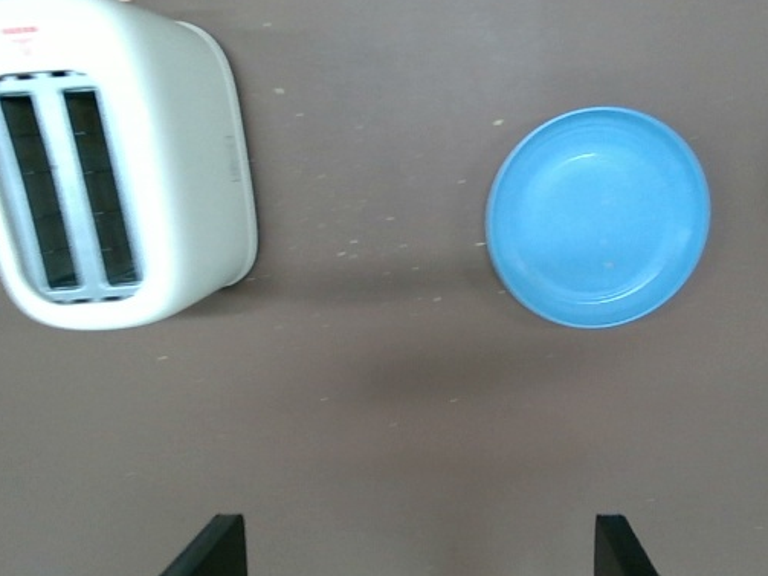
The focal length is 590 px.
- Please say if the blue plate at <599, 203> is on the left or right of the tool.
= right
- Would a 32 inches advance of the TCP along its approach vector fall short of the blue plate at <599, 203>? Reply YES or NO.
= NO
- In the eye-in-hand camera, how far vertically is the blue plate at <599, 203> from the gripper's approach line? (Unit: inches) A rough figure will do. Digits only. Use signs: + is up.
= 5
